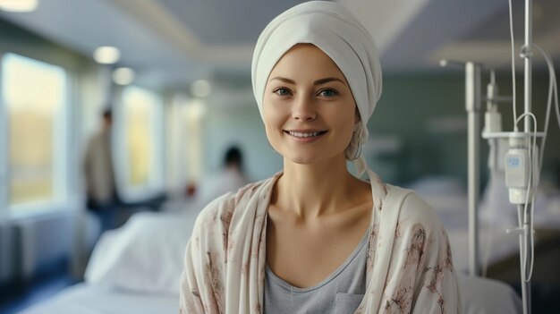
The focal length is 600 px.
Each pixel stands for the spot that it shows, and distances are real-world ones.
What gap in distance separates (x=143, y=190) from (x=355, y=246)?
6.98 metres

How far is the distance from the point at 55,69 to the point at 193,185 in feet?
8.22

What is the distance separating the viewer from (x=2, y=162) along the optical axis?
180 inches

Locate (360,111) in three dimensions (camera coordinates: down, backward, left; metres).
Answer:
(-0.09, -1.17, -0.16)

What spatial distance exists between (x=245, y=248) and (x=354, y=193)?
0.26 m

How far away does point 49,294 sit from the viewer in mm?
4371

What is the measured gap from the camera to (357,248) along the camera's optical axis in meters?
1.18

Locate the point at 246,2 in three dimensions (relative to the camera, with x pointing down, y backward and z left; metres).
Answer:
(-1.03, -4.01, 0.22)

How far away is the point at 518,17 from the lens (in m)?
1.99

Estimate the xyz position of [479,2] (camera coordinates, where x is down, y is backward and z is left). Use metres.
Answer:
(-0.74, -2.88, -0.96)

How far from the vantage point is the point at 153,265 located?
2.77m

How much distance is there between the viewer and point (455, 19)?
3404 mm

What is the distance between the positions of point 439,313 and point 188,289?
0.50 meters

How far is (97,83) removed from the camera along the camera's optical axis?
244 inches

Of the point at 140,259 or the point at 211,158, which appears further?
the point at 211,158

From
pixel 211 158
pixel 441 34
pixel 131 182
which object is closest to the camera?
pixel 441 34

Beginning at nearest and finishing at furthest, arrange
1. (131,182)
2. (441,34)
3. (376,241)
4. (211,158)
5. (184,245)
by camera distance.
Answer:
(376,241) < (184,245) < (441,34) < (211,158) < (131,182)

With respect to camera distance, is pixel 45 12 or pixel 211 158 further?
pixel 211 158

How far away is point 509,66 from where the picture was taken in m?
2.26

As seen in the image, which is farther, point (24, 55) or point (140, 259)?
point (24, 55)

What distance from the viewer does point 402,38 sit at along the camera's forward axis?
4109mm

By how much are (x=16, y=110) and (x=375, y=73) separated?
439 centimetres

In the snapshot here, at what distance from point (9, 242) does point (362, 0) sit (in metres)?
3.16
